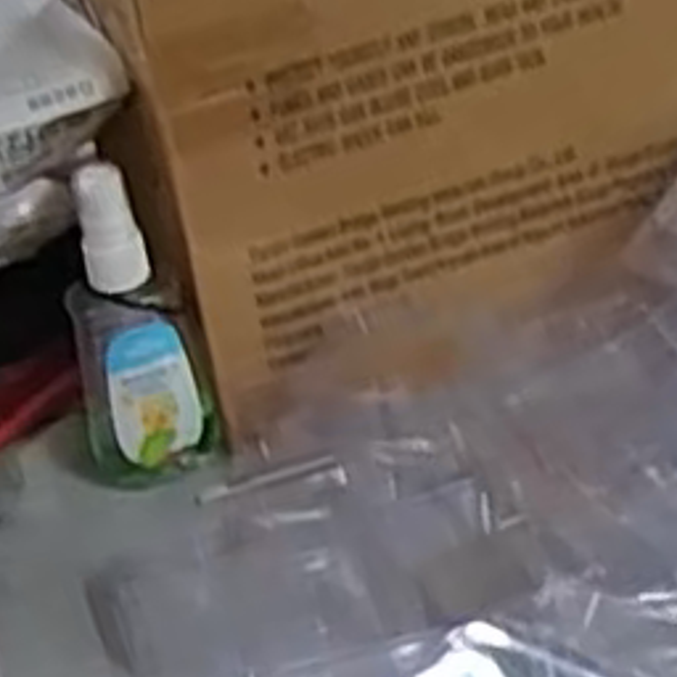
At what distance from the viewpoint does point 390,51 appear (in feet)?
1.923

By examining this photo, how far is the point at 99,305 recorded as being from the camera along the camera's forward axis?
1.918ft

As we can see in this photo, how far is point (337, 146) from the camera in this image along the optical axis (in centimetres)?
59.7

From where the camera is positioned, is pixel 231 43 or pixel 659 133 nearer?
pixel 231 43

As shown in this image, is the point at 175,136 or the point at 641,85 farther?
the point at 641,85

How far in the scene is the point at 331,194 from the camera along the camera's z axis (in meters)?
0.607

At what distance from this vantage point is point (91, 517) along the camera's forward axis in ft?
2.043

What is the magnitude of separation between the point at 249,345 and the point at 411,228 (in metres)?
0.079

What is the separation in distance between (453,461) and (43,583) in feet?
0.545

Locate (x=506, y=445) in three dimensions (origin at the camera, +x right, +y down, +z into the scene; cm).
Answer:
(6.4, 4.1, 59.7)

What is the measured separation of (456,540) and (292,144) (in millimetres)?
164

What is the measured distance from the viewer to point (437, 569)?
1.928 feet

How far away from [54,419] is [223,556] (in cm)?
12.0

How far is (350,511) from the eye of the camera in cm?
59.9

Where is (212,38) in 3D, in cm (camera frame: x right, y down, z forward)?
(-4.4, -10.4, 54.9)

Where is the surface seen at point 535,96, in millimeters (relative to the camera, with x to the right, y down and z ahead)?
(76, -93, 620)

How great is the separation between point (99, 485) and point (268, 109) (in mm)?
170

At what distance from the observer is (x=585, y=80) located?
624 mm

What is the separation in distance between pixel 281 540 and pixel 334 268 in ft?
0.362

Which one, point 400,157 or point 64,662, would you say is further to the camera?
point 400,157

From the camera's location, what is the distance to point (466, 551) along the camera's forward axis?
0.592 m
